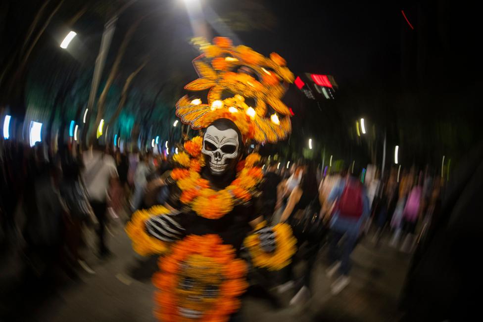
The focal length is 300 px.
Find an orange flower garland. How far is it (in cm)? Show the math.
Pixel: (202, 186)
Edges: (171, 175), (254, 191)
Size in pixels = √((254 - 171)² + (191 - 175)²) = 85 px
Actual size ≈ 36.5 cm
Distance = focal length × actual size / size in pixels = 300 × 36.5 / 85 = 128.8 cm
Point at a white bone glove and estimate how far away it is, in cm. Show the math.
Pixel: (165, 227)
Edges: (145, 224), (184, 230)
Size in pixels = √((184 - 145)² + (230 - 224)²) = 39 px
Actual size ≈ 16.7 cm
Distance = focal length × actual size / size in pixels = 300 × 16.7 / 39 = 128.5 cm
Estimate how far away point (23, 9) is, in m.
1.233
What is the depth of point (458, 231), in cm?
114.6
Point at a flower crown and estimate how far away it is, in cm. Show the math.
Pixel: (238, 90)
Edges: (193, 64), (290, 115)
Size in pixels = √((290 - 193)² + (115 - 64)²) = 110 px
Actual size ≈ 47.0 cm
Distance = focal length × actual size / size in pixels = 300 × 47.0 / 110 = 128.2 cm
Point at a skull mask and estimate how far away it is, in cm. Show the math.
Pixel: (221, 146)
Edges: (219, 174), (223, 118)
Size in pixels = √((223 - 219)² + (174 - 118)²) = 56 px
Actual size ≈ 24.6 cm
Distance = focal length × actual size / size in pixels = 300 × 24.6 / 56 = 131.8 cm
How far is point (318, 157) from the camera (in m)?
1.217
